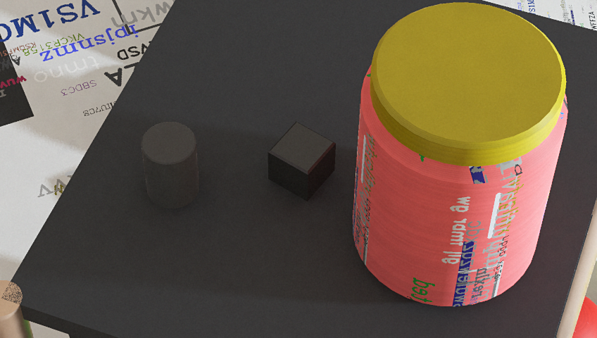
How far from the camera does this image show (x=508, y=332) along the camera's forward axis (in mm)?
648

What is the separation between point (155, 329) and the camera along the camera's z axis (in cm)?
64.8

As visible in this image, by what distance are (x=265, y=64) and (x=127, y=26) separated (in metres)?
0.634

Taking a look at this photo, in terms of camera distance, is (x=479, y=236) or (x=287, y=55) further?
(x=287, y=55)

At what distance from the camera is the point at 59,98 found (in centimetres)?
130.3

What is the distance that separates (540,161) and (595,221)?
0.298m

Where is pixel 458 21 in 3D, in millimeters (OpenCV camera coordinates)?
(67, -62, 602)

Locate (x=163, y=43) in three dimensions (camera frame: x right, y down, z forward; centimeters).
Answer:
(-7.0, -6.6, 75.2)

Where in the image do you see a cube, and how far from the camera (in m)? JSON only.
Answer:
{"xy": [301, 160], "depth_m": 0.677}

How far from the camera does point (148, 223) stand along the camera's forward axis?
68.3 cm

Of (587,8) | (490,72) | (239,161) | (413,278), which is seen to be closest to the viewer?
(490,72)

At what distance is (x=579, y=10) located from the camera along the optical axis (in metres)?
1.374

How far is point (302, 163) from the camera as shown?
26.62 inches

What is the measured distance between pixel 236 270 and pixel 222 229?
0.024 metres

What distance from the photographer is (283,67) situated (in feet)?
2.437

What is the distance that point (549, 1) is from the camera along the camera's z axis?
1.381 meters

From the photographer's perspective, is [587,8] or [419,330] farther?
[587,8]

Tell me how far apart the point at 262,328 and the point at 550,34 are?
234 millimetres
